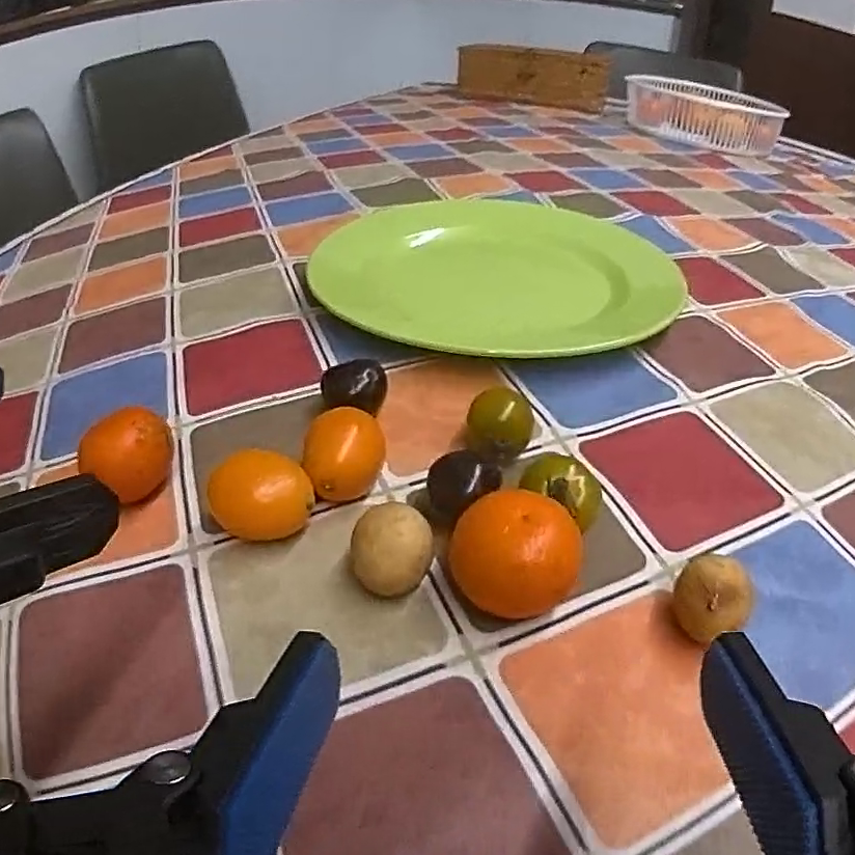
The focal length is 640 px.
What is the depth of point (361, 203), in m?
0.481
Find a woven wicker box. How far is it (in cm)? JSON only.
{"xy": [490, 72], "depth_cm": 93.1}
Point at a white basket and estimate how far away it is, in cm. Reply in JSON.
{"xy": [674, 109], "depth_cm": 81.7}
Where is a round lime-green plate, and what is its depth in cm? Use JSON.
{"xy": [467, 277], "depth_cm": 37.1}
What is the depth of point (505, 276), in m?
0.375
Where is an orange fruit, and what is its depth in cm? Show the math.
Position in the image: (513, 554)
Edge pixels: (450, 541), (579, 567)
Size in pixels = √((579 − 450)² + (567 − 541)²) = 132 px
Actual size ≈ 3.9 cm
Depth = focal length × actual size / size in pixels = 640 × 3.9 / 132 = 18.9 cm
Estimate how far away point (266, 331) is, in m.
0.318
